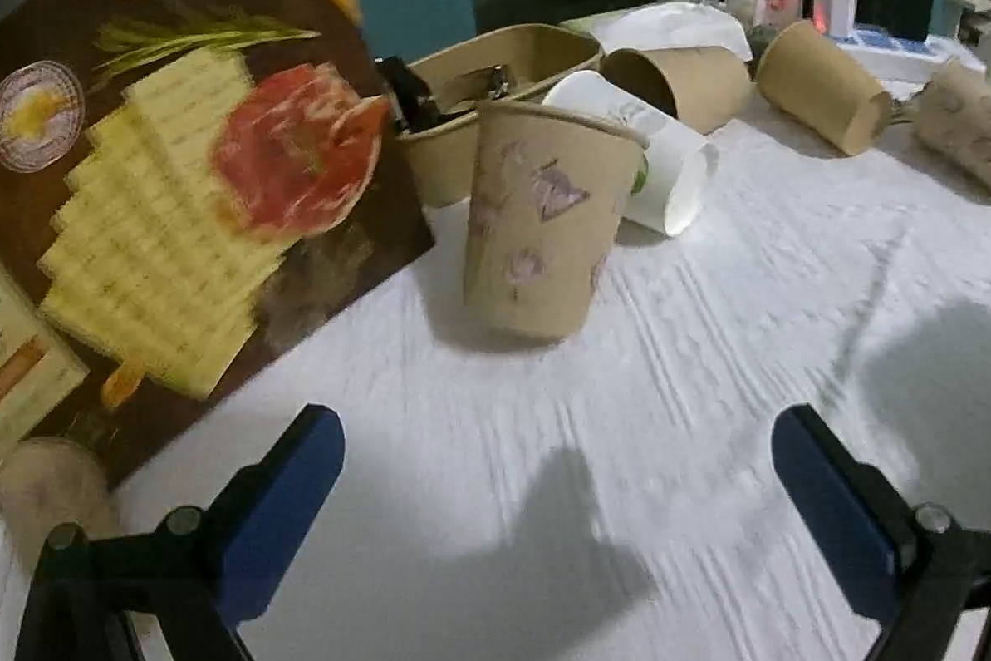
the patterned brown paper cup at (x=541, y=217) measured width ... 5.9 centimetres
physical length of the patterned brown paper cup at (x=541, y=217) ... 8.8 centimetres
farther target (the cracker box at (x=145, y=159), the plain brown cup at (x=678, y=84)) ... the plain brown cup
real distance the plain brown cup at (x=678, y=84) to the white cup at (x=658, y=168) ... 7.0 centimetres
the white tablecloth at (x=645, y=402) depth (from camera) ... 20.2 centimetres
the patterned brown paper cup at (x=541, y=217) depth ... 18.7 centimetres
